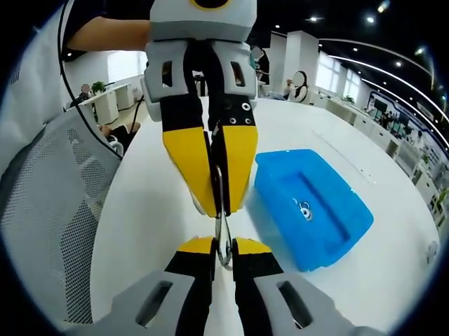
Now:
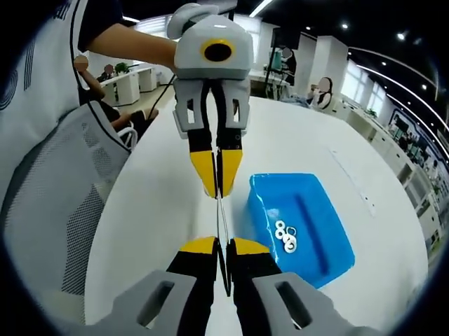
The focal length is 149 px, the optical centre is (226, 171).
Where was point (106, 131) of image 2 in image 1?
[96, 135]
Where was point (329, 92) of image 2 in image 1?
[304, 85]
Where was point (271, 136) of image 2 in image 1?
[260, 127]
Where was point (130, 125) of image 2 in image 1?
[114, 139]
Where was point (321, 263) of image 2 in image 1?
[341, 231]
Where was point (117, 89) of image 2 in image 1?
[96, 109]
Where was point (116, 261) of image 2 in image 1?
[123, 273]
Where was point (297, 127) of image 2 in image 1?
[281, 117]
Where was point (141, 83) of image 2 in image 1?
[118, 101]
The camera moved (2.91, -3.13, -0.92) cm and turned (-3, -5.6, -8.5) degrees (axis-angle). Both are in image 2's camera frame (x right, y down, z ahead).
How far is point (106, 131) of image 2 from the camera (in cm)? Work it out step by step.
Match in image 1: (96, 135)
Lens distortion: too large to triangulate
Depth: about 21.7 cm
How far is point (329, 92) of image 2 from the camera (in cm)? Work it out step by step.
Match in image 1: (304, 85)
Lens distortion: too large to triangulate
Depth: about 154.8 cm
